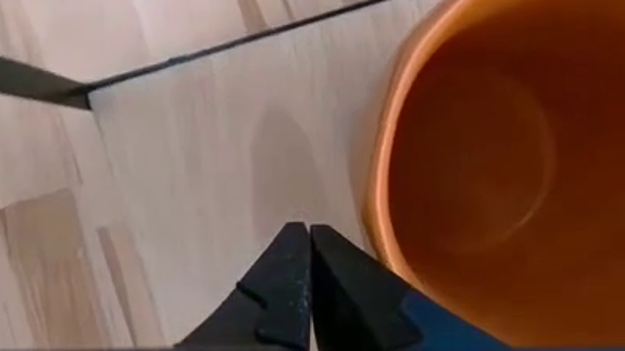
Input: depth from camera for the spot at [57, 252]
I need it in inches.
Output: 8.8 in
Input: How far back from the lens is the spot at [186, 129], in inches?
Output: 7.0 in
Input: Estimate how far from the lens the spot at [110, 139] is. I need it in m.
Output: 0.176 m
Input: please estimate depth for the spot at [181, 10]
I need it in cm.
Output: 21.8 cm
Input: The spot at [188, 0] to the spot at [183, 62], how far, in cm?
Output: 5.6 cm
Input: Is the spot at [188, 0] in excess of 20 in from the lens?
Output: no
